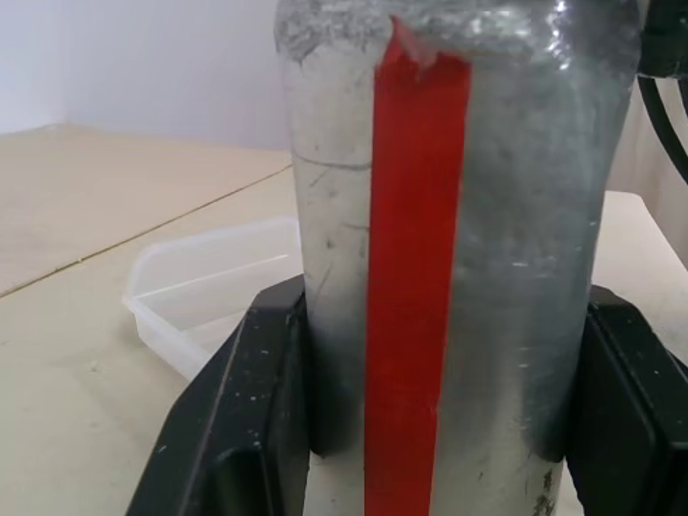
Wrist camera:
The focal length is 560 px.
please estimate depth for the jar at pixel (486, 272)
~2.4 in
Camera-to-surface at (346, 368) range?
~2.9 in
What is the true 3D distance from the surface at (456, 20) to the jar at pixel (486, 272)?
~1.1 in
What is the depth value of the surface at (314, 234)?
~2.8 in
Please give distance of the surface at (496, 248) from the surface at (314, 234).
~0.9 in
